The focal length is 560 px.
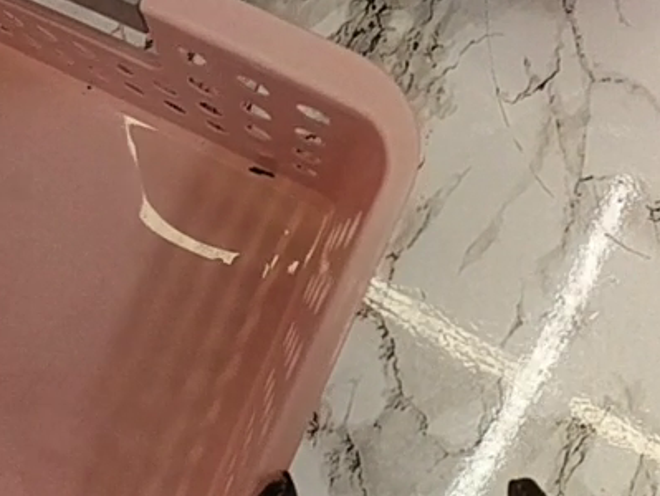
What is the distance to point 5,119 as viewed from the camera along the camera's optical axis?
0.175 meters

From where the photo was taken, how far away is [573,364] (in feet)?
0.606

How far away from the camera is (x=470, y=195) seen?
0.186 meters

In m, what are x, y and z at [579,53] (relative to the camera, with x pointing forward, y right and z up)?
(0.190, 0.095, 0.075)

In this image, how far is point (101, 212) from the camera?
0.176 meters

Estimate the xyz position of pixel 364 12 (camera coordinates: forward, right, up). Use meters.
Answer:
(0.187, 0.011, 0.084)

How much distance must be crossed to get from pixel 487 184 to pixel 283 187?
70 mm

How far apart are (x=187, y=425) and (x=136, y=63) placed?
0.370 ft

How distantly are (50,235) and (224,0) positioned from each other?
11.3cm

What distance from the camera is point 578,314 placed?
0.186 meters

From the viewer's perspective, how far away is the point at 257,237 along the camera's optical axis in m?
0.176

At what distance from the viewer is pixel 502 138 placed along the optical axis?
0.187 meters

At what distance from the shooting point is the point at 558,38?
0.190 meters

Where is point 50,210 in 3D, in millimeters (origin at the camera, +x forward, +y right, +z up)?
(175, -96, 11)

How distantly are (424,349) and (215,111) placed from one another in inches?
3.98

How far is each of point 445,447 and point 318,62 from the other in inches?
5.41

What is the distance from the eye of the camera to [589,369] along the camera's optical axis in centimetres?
18.5

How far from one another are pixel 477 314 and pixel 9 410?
16.9cm
